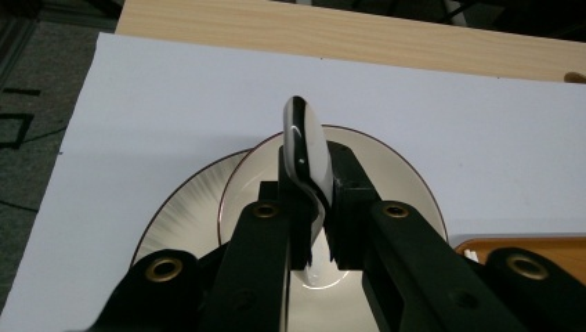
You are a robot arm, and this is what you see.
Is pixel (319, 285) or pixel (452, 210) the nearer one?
pixel (319, 285)
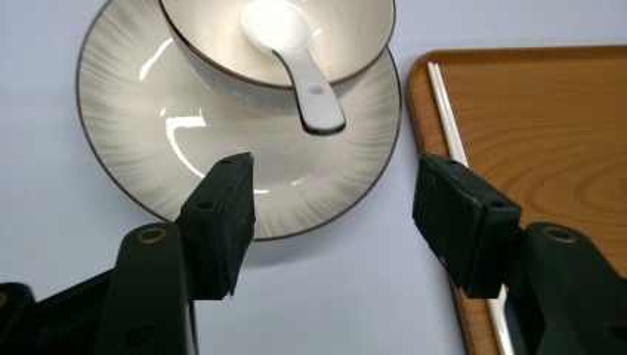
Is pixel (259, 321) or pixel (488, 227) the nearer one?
pixel (488, 227)
